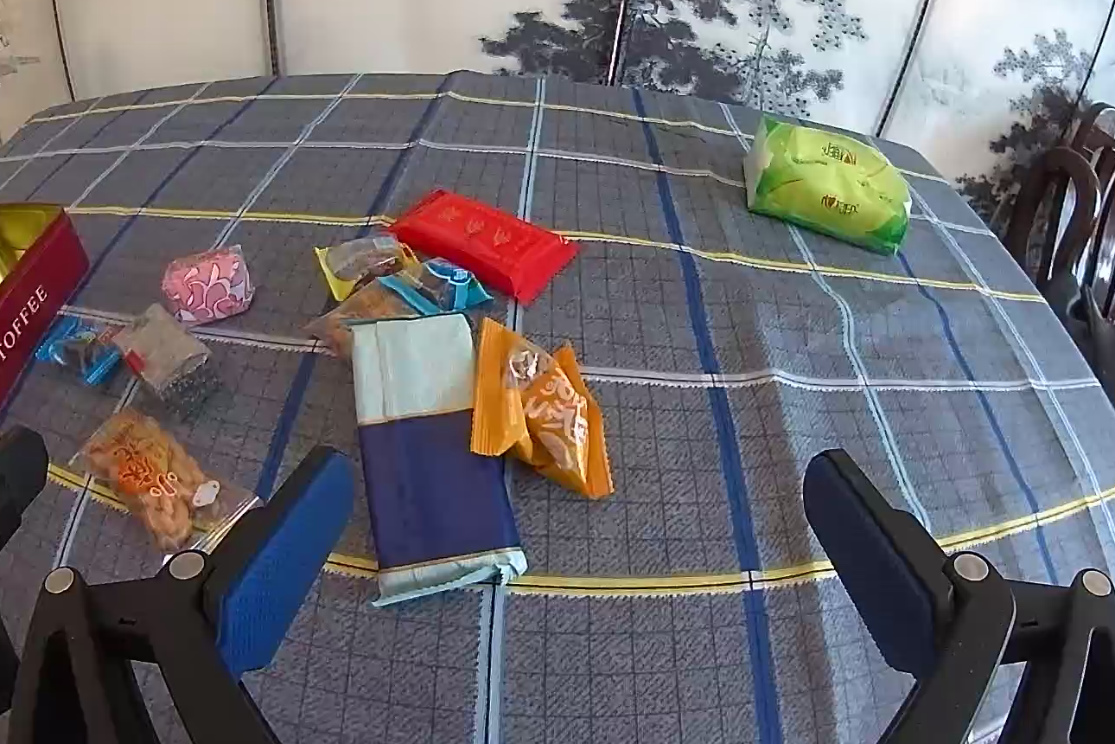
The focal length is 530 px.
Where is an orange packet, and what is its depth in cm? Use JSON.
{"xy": [538, 413], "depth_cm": 20.6}
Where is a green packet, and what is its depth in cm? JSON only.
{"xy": [831, 183], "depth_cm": 37.1}
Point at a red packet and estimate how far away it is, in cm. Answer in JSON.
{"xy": [514, 258], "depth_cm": 30.4}
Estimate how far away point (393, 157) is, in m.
0.399
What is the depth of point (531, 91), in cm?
52.8
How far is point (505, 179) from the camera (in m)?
0.390
